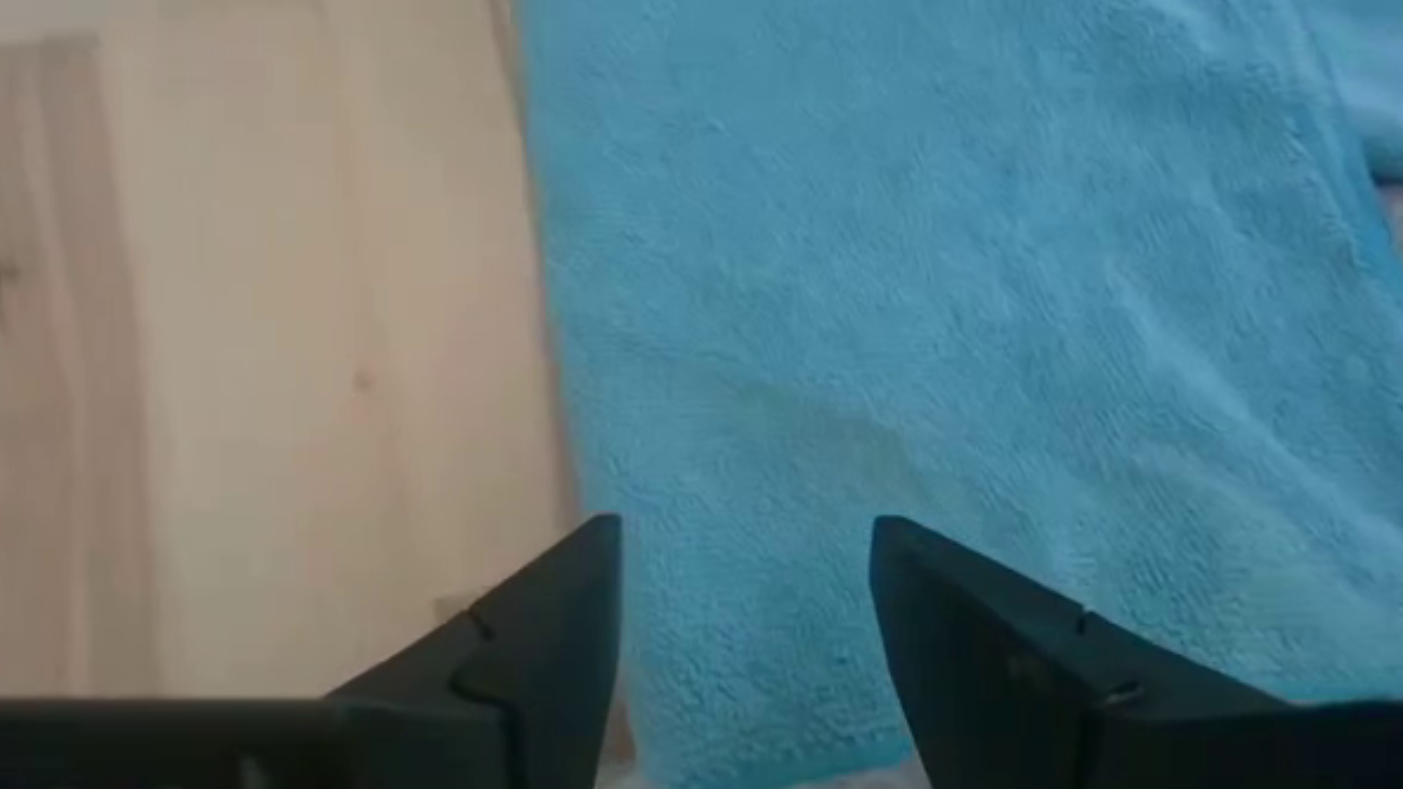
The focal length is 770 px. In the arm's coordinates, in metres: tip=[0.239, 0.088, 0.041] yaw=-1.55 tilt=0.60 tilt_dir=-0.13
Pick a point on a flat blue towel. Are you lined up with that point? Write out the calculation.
Flat blue towel: at (957, 315)
Where the gripper would land, going straight down: (703, 555)
Error right in the image ≈ 0.057 m
Error up in the image ≈ 0.053 m
Image right, in the arm's axes = (cos(yaw), sin(yaw)) = (cos(-1.55), sin(-1.55)) = (0.021, -1.000)
Image up, in the arm's axes = (-sin(yaw), cos(yaw)) = (1.000, 0.021)
Move = error right × image right + error up × image up = 0.057 × (0.021, -1.000) + 0.053 × (1.000, 0.021) = (0.054, -0.056) m
Target = tip + move = (0.239, 0.088) + (0.054, -0.056) = (0.293, 0.032) m
Distance to move = √(0.054² + (-0.056)²) = 0.078 m
Lined up (within 0.02 m)? 0.078 ≥ 0.02, so no
